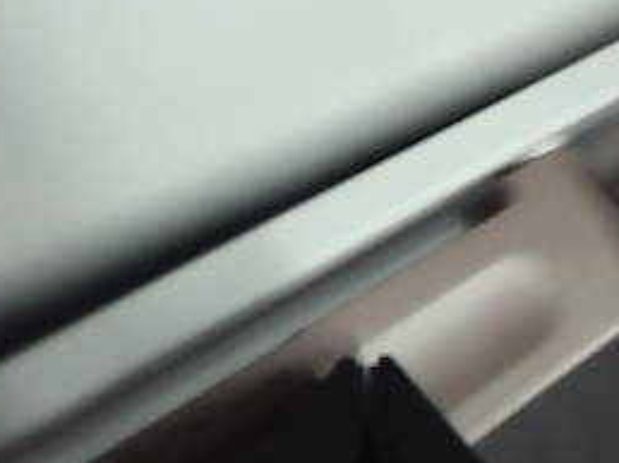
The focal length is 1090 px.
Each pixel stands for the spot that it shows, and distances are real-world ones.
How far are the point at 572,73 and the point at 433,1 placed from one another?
0.064ft

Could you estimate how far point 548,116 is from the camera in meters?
0.128

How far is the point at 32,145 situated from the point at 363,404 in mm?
42

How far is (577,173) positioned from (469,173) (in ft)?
0.101

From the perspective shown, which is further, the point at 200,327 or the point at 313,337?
the point at 313,337

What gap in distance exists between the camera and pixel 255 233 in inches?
4.36

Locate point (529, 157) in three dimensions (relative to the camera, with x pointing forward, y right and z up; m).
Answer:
(0.134, 0.027, 0.009)

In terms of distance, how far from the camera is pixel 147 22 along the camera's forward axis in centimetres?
11.9

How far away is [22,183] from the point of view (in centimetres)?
10.9

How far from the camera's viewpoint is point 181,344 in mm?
106

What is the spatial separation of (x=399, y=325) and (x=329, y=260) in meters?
0.022

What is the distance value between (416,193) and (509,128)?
0.053 feet

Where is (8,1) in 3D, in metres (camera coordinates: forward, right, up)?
(0.115, -0.032, 0.024)

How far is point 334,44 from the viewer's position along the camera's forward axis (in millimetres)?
125

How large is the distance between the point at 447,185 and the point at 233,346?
0.029m

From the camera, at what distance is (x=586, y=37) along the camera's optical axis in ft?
0.460

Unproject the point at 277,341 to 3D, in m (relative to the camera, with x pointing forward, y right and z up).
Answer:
(0.126, -0.004, -0.012)

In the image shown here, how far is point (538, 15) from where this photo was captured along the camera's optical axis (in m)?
0.136

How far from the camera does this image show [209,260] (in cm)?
10.8
